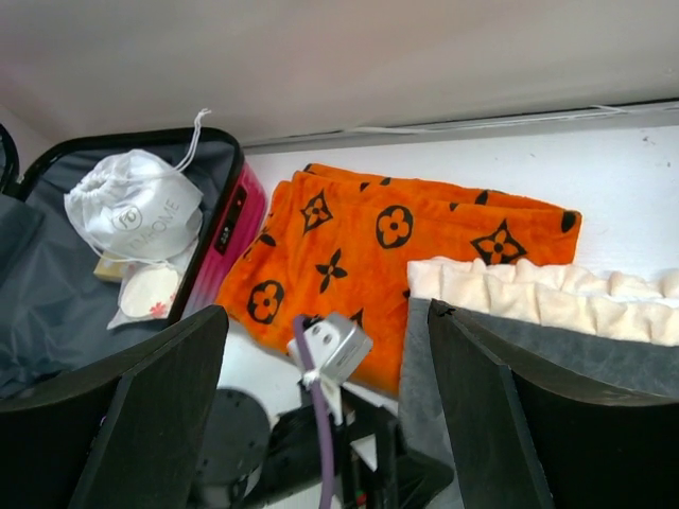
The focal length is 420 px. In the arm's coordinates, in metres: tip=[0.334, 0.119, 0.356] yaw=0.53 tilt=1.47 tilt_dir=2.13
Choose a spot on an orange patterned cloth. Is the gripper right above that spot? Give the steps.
Orange patterned cloth: at (361, 249)
Spot straight below the gripper: (434, 453)
Offset right in the picture ~ -0.059 m
Offset up in the picture ~ 0.232 m
Picture right, in the arm's axes = (cos(yaw), sin(yaw)) = (cos(0.53), sin(0.53)) = (0.863, 0.506)
Picture up, in the arm's axes = (-sin(yaw), cos(yaw)) = (-0.506, 0.863)
Move = offset right * picture right + offset up * picture up = -0.059 * (0.863, 0.506) + 0.232 * (-0.506, 0.863) = (-0.168, 0.170) m
Goal = tip + move = (0.334, 0.119) + (-0.168, 0.170) = (0.166, 0.289) m
Length of the move = sqrt((-0.168)**2 + 0.170**2) = 0.239 m
Lined up (within 0.02 m)? 0.239 >= 0.02, so no
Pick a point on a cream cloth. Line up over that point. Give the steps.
Cream cloth: at (530, 292)
Spot straight below the gripper: (434, 453)
Offset right in the picture ~ 0.112 m
Offset up in the picture ~ 0.124 m
Picture right, in the arm's axes = (cos(yaw), sin(yaw)) = (cos(0.53), sin(0.53)) = (0.863, 0.506)
Picture up, in the arm's axes = (-sin(yaw), cos(yaw)) = (-0.506, 0.863)
Move = offset right * picture right + offset up * picture up = 0.112 * (0.863, 0.506) + 0.124 * (-0.506, 0.863) = (0.034, 0.164) m
Goal = tip + move = (0.334, 0.119) + (0.034, 0.164) = (0.368, 0.283) m
Length of the move = sqrt(0.034**2 + 0.164**2) = 0.167 m
Lined up before moving (within 0.02 m)? 0.167 >= 0.02, so no
